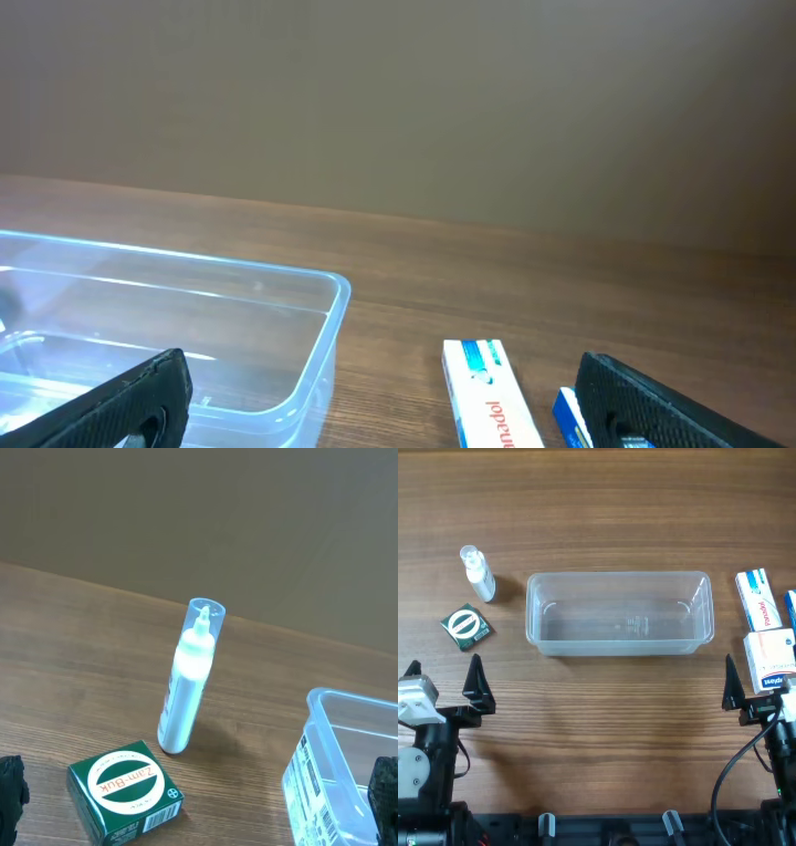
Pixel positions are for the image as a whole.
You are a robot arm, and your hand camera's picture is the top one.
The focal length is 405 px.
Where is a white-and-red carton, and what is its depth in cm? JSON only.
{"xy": [490, 398], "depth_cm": 30.0}
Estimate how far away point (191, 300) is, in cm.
30.6
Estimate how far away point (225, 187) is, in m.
0.66
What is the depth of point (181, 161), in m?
0.65
